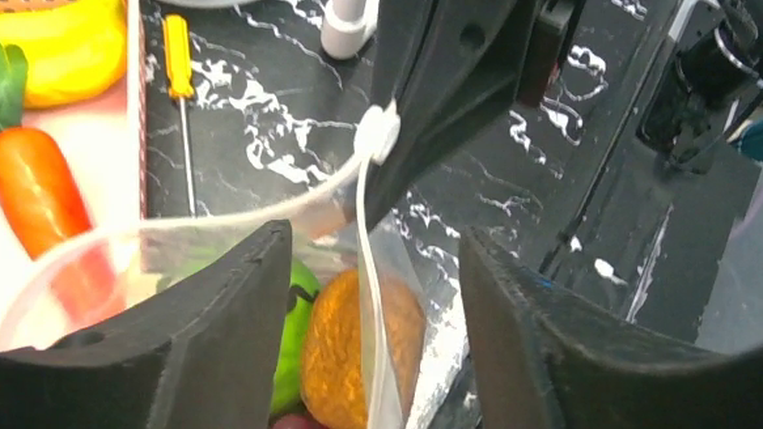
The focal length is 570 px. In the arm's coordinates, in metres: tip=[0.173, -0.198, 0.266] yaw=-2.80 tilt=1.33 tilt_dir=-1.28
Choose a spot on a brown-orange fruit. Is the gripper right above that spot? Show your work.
Brown-orange fruit: at (354, 352)
Spot straight below the gripper: (330, 305)
Offset right in the picture ~ 0.009 m
Offset up in the picture ~ -0.018 m
Picture right, in the arm's axes = (cos(yaw), sin(yaw)) = (cos(-2.80), sin(-2.80)) = (-0.942, -0.335)
Picture up, in the arm's axes = (-sin(yaw), cos(yaw)) = (0.335, -0.942)
Move = offset right * picture right + offset up * picture up = 0.009 * (-0.942, -0.335) + (-0.018) * (0.335, -0.942) = (-0.015, 0.014) m
Goal = tip + move = (0.173, -0.198) + (-0.015, 0.014) = (0.158, -0.184) m
Distance to move = sqrt((-0.015)**2 + 0.014**2) = 0.021 m
Lined up (within 0.02 m)? 0.021 >= 0.02, so no
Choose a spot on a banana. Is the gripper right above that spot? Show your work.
Banana: at (59, 45)
Spot straight below the gripper: (330, 305)
Offset right in the picture ~ -0.178 m
Offset up in the picture ~ 0.190 m
Picture right, in the arm's axes = (cos(yaw), sin(yaw)) = (cos(-2.80), sin(-2.80)) = (-0.942, -0.335)
Picture up, in the arm's axes = (-sin(yaw), cos(yaw)) = (0.335, -0.942)
Move = offset right * picture right + offset up * picture up = -0.178 * (-0.942, -0.335) + 0.190 * (0.335, -0.942) = (0.231, -0.119) m
Goal = tip + move = (0.173, -0.198) + (0.231, -0.119) = (0.404, -0.317) m
Distance to move = sqrt(0.231**2 + (-0.119)**2) = 0.260 m
Lined up (within 0.02 m)? 0.260 >= 0.02, so no
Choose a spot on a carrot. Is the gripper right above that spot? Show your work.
Carrot: at (33, 188)
Spot straight below the gripper: (330, 305)
Offset right in the picture ~ -0.170 m
Offset up in the picture ~ 0.086 m
Picture right, in the arm's axes = (cos(yaw), sin(yaw)) = (cos(-2.80), sin(-2.80)) = (-0.942, -0.335)
Picture up, in the arm's axes = (-sin(yaw), cos(yaw)) = (0.335, -0.942)
Move = offset right * picture right + offset up * picture up = -0.170 * (-0.942, -0.335) + 0.086 * (0.335, -0.942) = (0.189, -0.024) m
Goal = tip + move = (0.173, -0.198) + (0.189, -0.024) = (0.362, -0.222) m
Distance to move = sqrt(0.189**2 + (-0.024)**2) = 0.191 m
Lined up (within 0.02 m)? 0.191 >= 0.02, so no
